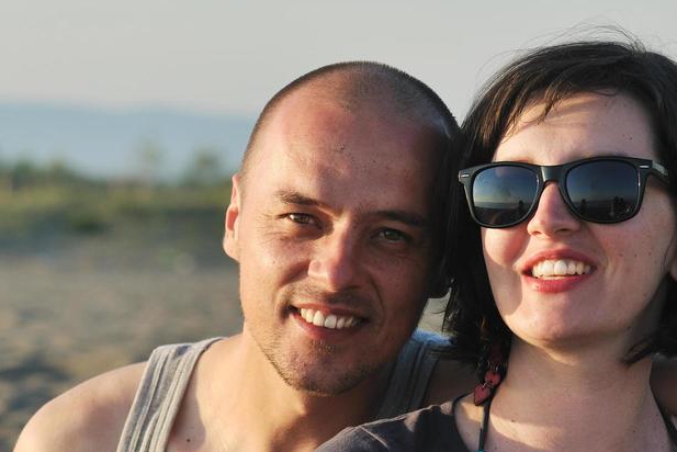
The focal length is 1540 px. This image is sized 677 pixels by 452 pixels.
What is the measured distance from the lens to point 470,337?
8.12 ft

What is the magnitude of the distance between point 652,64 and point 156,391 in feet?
3.84

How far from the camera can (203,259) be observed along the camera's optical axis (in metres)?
22.3

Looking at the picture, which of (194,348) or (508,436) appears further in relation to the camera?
(194,348)

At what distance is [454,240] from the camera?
2.44 meters

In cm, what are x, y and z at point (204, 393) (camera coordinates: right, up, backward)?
(-25, -31, -291)

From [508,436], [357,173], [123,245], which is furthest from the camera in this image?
[123,245]

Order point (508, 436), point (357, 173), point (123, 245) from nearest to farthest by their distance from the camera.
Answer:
point (508, 436)
point (357, 173)
point (123, 245)

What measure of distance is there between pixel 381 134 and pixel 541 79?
471mm

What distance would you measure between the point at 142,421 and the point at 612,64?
114 centimetres

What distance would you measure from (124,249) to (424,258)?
2022 centimetres

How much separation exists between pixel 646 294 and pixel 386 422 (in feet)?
1.41

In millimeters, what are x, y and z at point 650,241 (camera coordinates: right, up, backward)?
(458, -23, -2243)

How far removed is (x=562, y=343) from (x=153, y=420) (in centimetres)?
96

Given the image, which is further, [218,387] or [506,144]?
[218,387]

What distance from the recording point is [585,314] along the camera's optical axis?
2179 mm

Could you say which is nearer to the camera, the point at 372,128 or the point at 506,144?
the point at 506,144

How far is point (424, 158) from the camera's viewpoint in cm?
268

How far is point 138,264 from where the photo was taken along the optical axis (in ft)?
70.8

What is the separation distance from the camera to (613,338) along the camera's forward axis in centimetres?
225

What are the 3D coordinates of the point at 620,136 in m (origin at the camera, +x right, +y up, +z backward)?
(0.41, 0.13, -2.23)

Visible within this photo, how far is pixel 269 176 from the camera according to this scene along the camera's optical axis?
277cm

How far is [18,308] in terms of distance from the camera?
13.7 m
